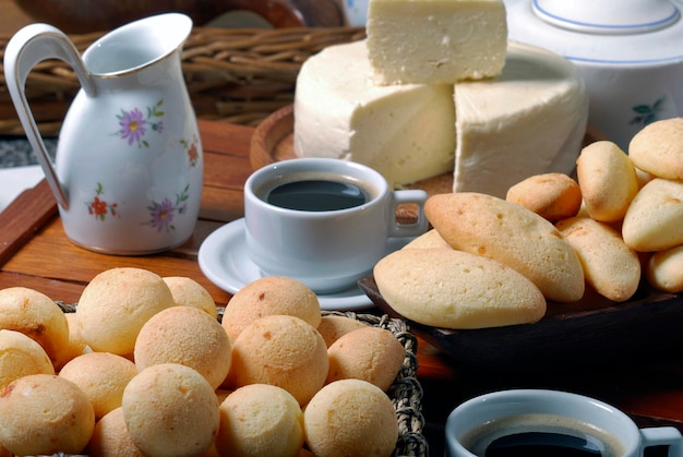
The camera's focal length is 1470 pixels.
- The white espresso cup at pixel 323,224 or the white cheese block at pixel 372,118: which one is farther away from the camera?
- That would be the white cheese block.
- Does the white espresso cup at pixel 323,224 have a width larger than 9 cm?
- No
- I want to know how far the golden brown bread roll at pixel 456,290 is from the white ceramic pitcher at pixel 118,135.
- roughly 24.2 cm
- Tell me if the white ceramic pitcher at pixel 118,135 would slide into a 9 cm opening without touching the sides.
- No
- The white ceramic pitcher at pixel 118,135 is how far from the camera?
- Its depth is about 78.7 cm.
